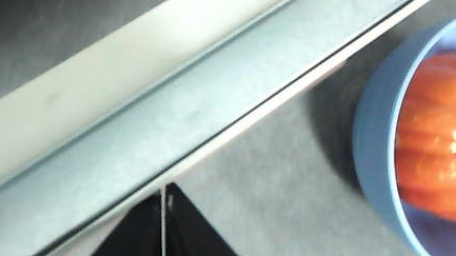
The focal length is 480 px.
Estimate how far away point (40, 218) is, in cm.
12.5
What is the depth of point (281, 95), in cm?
14.0
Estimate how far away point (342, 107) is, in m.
0.273
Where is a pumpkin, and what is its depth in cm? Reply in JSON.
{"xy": [444, 125], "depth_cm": 22.4}
